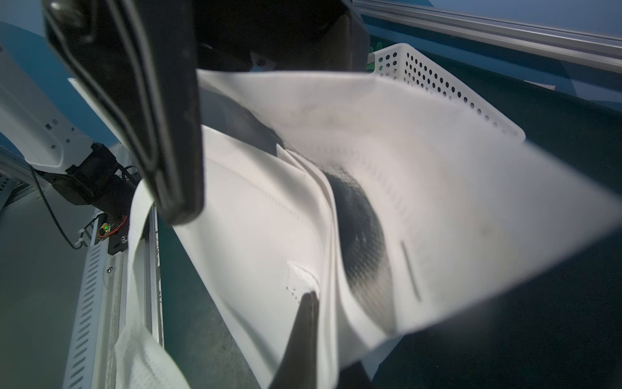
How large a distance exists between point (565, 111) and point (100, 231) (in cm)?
89.2

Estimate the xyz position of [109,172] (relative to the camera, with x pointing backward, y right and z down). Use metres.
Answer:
(-0.419, -0.387, -0.023)

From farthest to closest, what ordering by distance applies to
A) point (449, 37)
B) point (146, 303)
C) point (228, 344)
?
1. point (449, 37)
2. point (146, 303)
3. point (228, 344)

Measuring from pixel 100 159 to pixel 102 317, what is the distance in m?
0.253

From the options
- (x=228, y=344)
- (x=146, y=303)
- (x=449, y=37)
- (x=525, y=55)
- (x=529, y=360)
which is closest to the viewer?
(x=529, y=360)

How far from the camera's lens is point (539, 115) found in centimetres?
36.7

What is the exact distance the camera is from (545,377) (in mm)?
198

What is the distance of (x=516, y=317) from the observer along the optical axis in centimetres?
22.7

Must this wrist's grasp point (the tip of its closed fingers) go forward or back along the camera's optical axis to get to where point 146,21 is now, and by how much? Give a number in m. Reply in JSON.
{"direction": "back", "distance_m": 0.046}

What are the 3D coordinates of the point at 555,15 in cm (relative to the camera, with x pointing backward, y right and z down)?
(-35.5, 40.2, -25.8)

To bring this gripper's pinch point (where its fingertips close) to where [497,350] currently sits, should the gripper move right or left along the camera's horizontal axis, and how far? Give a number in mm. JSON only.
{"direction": "right", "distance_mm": 184}

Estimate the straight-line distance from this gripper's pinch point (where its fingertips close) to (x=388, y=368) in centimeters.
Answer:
20.4

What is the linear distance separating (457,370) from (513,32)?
19.91 inches

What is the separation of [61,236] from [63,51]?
0.647 metres

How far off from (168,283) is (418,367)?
0.367 meters

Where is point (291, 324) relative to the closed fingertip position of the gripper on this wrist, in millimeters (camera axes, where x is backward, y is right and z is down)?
(-47, -13, 34)

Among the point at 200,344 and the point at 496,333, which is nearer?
the point at 496,333

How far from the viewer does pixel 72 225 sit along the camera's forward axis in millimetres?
496

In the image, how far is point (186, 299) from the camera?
1.083 feet

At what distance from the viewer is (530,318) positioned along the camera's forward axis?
0.224 meters

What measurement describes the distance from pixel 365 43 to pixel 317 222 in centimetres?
8.3

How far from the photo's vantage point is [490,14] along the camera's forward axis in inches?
16.93

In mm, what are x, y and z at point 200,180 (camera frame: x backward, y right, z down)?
(-63, -32, -1)

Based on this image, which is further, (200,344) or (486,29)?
(486,29)

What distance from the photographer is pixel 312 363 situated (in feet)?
0.204

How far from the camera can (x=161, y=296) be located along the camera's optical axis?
1.123 ft

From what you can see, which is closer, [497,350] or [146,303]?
[497,350]
